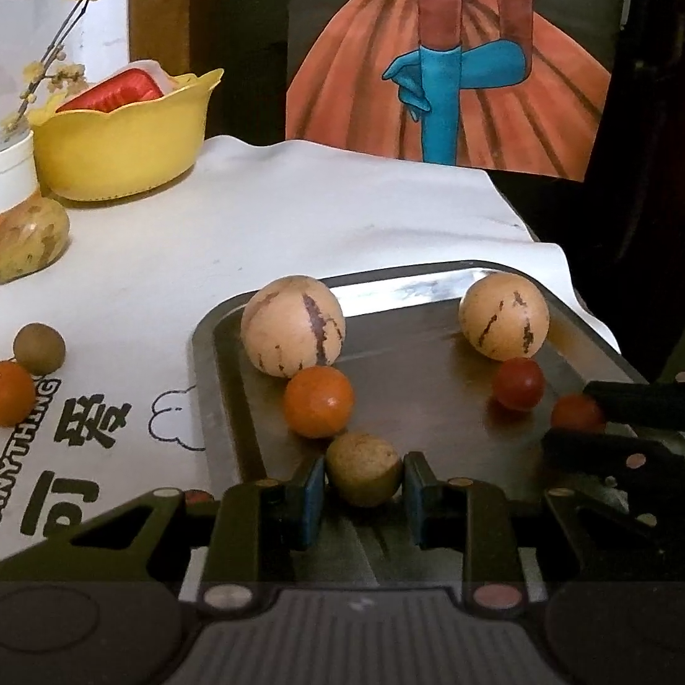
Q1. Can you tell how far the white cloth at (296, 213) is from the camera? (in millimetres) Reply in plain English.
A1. From the lens, the white cloth at (296, 213) is about 361 mm away.

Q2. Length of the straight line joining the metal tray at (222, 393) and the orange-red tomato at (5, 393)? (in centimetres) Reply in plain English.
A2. The straight-line distance between the metal tray at (222, 393) and the orange-red tomato at (5, 393) is 10.7 cm.

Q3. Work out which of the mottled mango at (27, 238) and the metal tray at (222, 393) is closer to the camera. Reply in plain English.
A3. Of the mottled mango at (27, 238) and the metal tray at (222, 393), the shallower in depth is the metal tray.

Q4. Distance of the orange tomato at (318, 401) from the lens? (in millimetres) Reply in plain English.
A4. The camera is separated from the orange tomato at (318, 401) by 175 mm.

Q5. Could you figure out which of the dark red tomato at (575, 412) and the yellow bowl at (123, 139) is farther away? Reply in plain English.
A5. Comparing how far the dark red tomato at (575, 412) and the yellow bowl at (123, 139) are from the camera, the farther is the yellow bowl.

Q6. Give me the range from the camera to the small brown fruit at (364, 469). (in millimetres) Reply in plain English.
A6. Looking through the camera, the small brown fruit at (364, 469) is about 150 mm away.

